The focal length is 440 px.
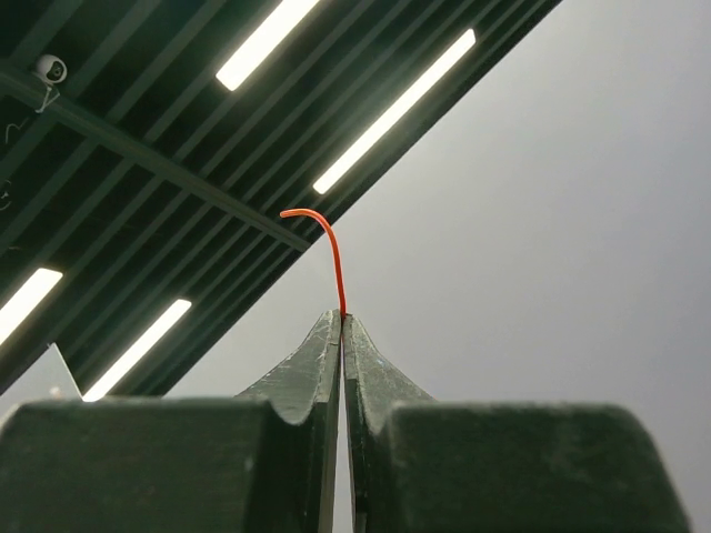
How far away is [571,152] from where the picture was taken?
1.740 feet

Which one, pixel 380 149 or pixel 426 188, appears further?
pixel 380 149

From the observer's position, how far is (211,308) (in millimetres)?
2407

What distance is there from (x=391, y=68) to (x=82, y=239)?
4.991 feet

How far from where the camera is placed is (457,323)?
0.54 m

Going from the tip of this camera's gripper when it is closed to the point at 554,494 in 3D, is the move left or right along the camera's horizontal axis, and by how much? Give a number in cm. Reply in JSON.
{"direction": "right", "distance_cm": 1.6}

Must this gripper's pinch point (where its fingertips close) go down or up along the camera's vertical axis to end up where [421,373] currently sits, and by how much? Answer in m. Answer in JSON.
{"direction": "down", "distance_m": 0.111}

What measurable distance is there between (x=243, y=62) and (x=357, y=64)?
0.57m

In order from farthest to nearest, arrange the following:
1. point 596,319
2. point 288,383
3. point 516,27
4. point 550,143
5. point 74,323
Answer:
point 516,27, point 74,323, point 550,143, point 596,319, point 288,383

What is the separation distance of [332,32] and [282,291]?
135.7cm

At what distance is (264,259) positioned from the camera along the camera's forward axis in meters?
2.37

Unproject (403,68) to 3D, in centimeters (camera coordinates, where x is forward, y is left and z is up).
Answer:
(201.8, -26.6, 94.2)

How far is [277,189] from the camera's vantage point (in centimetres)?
207.0

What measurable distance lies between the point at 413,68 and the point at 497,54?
0.58 metres

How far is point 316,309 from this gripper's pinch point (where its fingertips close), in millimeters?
482

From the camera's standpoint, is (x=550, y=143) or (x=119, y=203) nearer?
(x=550, y=143)

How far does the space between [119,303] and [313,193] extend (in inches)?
41.49

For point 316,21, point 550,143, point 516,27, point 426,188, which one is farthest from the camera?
point 516,27

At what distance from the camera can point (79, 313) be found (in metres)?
1.86

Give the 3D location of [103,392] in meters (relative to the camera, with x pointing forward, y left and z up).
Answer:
(2.235, 1.257, -0.631)

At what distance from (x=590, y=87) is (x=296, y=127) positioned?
1531mm

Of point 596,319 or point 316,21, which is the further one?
point 316,21

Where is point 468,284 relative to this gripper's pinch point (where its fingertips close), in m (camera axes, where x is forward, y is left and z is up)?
(0.396, -0.153, 0.000)

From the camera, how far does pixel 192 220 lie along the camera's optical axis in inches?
73.67

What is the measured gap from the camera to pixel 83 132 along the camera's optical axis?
4.330 ft

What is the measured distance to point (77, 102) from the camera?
127.5 cm

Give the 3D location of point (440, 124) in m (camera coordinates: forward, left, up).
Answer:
(0.624, -0.135, 0.209)
